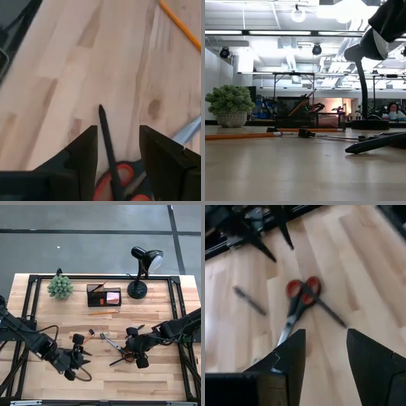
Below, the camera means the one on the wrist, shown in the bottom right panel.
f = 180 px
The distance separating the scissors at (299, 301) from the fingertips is 27.1 centimetres.
